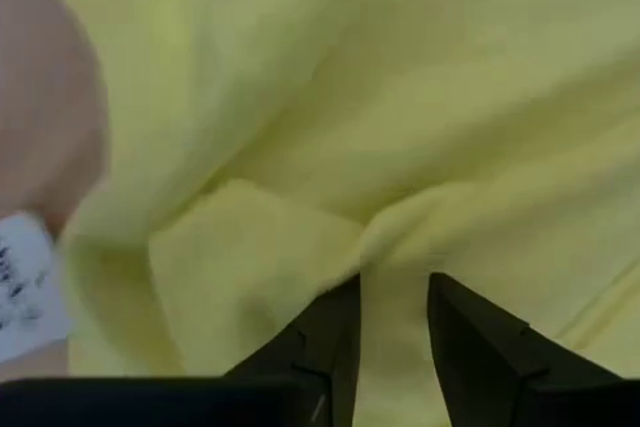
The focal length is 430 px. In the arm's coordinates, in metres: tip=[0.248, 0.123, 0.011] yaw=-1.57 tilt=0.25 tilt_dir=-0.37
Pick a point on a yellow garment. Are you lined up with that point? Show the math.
Yellow garment: pixel (392, 250)
Going straight down, the gripper lands at: (391, 277)
Gap right in the picture ≈ 0.000 m
Gap up in the picture ≈ 0.008 m
Picture right, in the arm's axes = (cos(yaw), sin(yaw)) = (cos(-1.57), sin(-1.57)) = (0.001, -1.000)
Picture up, in the arm's axes = (-sin(yaw), cos(yaw)) = (1.000, 0.001)
Move = gap right * picture right + gap up * picture up = 0.000 * (0.001, -1.000) + 0.008 * (1.000, 0.001) = (0.008, 0.000) m
Target = tip + move = (0.248, 0.123) + (0.008, 0.000) = (0.256, 0.123) m
Distance to move = sqrt(0.008^2 + 0.000^2) = 0.008 m
Lined up (within 0.02 m)? 0.008 < 0.02, so yes
